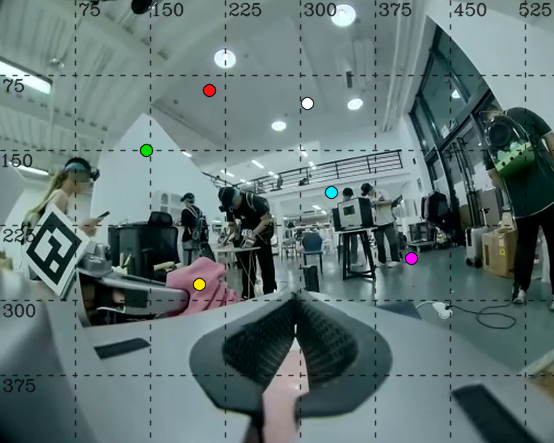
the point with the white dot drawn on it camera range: 435 cm.
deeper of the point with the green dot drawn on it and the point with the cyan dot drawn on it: The point with the cyan dot drawn on it.
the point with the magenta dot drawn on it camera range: 262 cm.
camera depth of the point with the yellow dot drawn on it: 20 cm.
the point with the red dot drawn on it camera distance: 365 cm.
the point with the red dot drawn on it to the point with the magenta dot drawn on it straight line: 631 cm.
